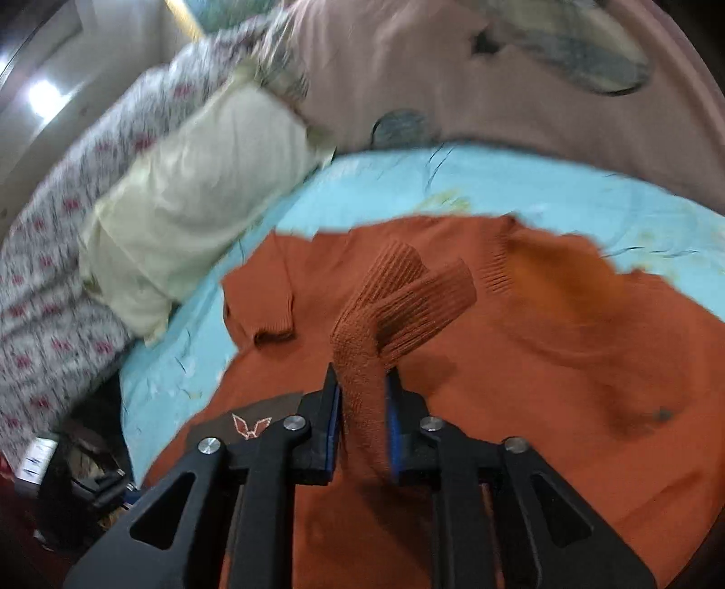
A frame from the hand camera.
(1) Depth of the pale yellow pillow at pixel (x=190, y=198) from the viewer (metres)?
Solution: Roughly 0.42 m
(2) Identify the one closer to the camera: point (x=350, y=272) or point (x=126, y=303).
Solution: Point (x=350, y=272)
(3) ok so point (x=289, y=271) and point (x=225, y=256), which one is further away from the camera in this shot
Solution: Point (x=225, y=256)
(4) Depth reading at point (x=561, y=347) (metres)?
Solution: Roughly 0.14 m
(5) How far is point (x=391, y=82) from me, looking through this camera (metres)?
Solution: Roughly 0.29 m
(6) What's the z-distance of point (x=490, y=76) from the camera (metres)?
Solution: Roughly 0.19 m
